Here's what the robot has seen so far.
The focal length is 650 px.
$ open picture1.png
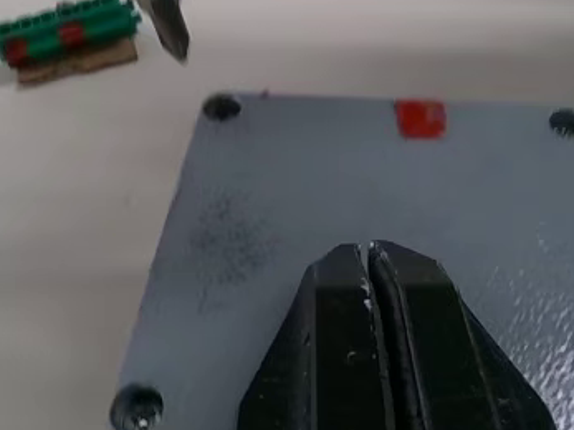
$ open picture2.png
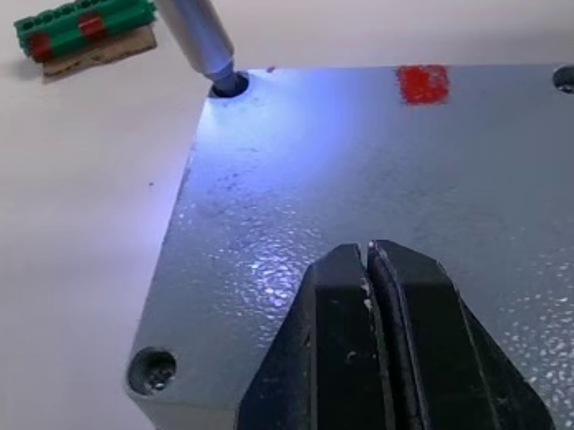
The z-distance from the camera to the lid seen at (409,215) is 10.9 cm.
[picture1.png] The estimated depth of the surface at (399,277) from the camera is 8.5 cm.
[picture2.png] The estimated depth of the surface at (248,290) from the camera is 10.6 cm.
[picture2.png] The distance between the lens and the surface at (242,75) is 13.3 cm.
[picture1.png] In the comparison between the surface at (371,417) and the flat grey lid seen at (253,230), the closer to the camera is the surface at (371,417).
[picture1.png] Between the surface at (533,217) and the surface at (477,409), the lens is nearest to the surface at (477,409).
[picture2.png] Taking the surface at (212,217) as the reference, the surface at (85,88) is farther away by 11.2 cm.
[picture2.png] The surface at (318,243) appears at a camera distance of 10.9 cm.
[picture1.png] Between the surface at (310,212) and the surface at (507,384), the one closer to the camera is the surface at (507,384).
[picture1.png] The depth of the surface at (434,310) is 7.5 cm.
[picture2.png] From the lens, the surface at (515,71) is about 12.4 cm away.
